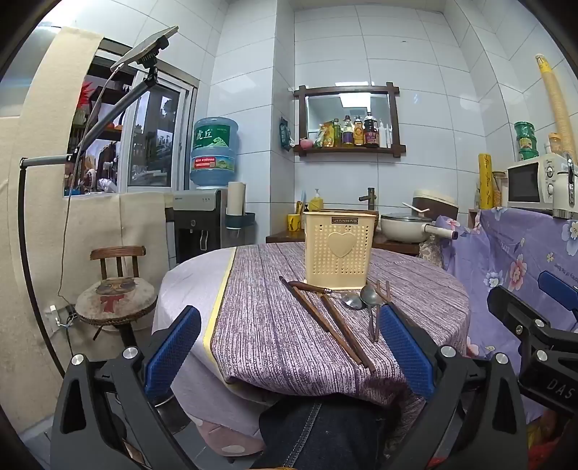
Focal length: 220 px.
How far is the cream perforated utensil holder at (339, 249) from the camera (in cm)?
45.0
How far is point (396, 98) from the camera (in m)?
1.205
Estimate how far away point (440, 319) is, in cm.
29.1
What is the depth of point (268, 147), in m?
1.173
